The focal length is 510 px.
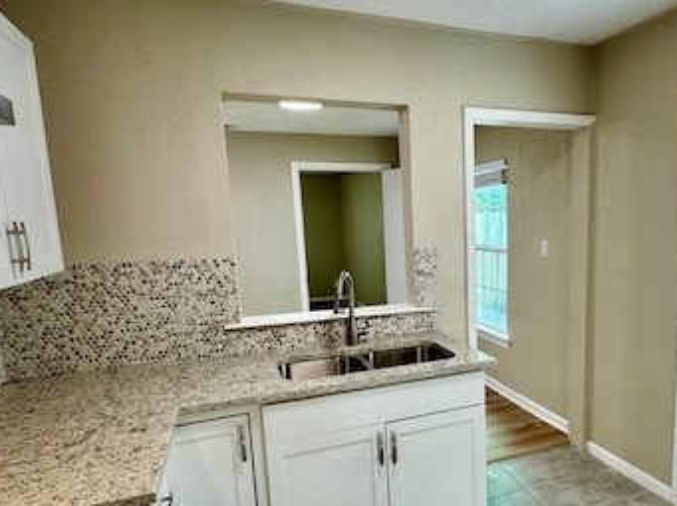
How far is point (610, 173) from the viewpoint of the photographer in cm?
259

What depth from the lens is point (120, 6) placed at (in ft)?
7.55

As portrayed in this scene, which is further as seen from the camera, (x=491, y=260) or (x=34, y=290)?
(x=491, y=260)

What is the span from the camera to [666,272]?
2.21 m

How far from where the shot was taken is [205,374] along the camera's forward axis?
6.98ft

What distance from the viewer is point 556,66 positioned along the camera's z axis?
2.68 meters

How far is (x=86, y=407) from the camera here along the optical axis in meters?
1.84

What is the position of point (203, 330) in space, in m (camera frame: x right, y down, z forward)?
(-0.54, 0.35, 2.37)

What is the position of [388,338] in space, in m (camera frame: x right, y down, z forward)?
(0.27, 0.43, 2.52)

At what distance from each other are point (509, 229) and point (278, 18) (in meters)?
2.27

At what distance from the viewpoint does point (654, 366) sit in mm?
2293

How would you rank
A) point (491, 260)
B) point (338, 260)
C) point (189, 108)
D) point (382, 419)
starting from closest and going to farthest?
point (382, 419) < point (189, 108) < point (491, 260) < point (338, 260)

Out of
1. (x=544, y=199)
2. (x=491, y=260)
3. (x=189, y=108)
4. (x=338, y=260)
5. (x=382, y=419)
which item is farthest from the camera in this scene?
(x=338, y=260)

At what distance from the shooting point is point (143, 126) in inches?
91.4

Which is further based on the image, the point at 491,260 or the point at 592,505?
the point at 491,260

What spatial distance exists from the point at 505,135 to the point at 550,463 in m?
2.38

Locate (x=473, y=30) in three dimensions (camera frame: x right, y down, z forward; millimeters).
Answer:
(698, -1093, 2564)

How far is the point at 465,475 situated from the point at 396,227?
3.18 metres

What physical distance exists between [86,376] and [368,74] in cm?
174

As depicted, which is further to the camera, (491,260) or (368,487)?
(491,260)

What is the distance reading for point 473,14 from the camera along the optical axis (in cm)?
237

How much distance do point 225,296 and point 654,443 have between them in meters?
2.24

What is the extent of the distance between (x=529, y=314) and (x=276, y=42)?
8.12 feet
